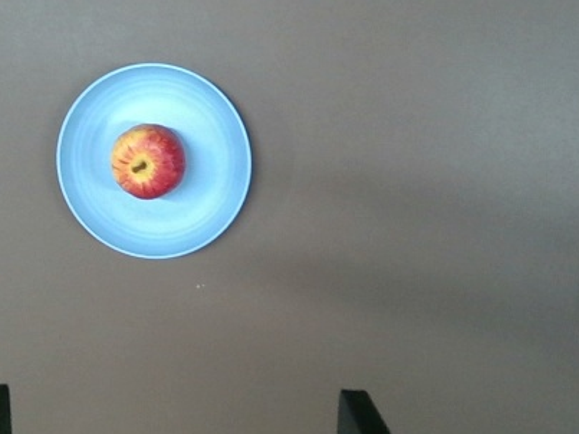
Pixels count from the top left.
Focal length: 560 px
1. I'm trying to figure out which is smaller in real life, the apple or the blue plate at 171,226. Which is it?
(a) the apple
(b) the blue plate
(a)
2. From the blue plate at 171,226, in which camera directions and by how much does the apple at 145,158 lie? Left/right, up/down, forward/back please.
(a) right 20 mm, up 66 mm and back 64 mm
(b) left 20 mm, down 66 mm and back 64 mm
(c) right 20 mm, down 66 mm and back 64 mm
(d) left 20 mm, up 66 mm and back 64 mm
(d)
